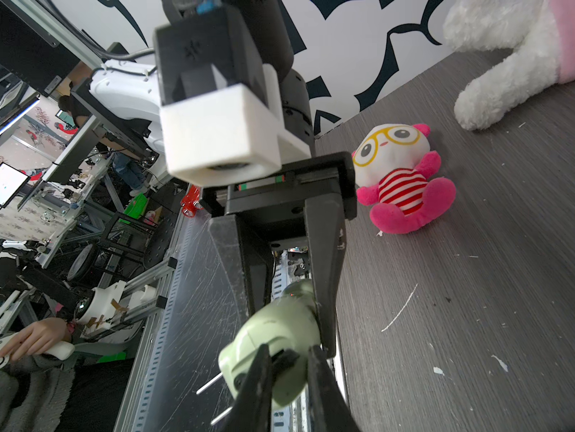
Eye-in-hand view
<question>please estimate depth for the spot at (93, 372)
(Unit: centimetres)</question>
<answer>About 80.5 cm</answer>
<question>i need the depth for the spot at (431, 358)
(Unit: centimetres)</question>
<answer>About 28.0 cm</answer>
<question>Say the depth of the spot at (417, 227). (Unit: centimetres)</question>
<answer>About 33.8 cm</answer>
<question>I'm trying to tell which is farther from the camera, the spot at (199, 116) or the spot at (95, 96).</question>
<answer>The spot at (95, 96)</answer>
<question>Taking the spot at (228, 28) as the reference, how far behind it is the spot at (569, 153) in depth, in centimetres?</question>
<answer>About 21.6 cm</answer>
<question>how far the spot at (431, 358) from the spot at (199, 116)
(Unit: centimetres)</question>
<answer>About 34.0 cm</answer>
